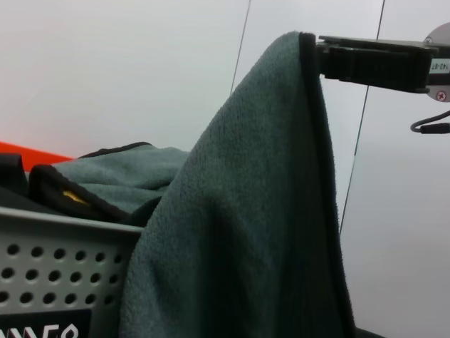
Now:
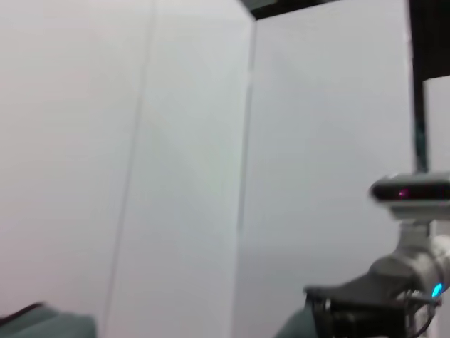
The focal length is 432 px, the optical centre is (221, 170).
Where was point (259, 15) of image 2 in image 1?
out of view
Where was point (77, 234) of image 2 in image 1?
[185, 84]
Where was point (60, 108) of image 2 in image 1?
out of view
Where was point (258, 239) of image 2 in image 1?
[383, 131]
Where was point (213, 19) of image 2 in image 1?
out of view
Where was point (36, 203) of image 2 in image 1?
[144, 38]
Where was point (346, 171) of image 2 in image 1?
out of view
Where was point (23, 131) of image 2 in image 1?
out of view
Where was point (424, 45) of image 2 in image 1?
out of view
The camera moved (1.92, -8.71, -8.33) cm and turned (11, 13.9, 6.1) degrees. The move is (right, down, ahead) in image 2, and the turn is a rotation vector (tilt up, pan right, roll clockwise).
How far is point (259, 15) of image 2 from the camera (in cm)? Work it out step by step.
Match in image 1: out of view, so can't triangulate
Depth by eye ≈ 374.4 cm
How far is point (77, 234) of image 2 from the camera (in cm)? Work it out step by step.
Match in image 1: (185, 84)
Lens distortion: small
Without the rotation = (185, 84) rotated by (-11, -13.9, -6.1) degrees = (72, 176)
Shift in y = 176 - 234 = -58 px
Pixels from centre = 176 - 170 = 6 px
Depth = (focal length * move down - pixels from centre * move ahead) / shift = (432 * (-8.71) - 6 * (-8.33)) / (-58) = (-3762.72 - (-49.98)) / (-58) = -3712.74 / (-58) = 64.0 cm
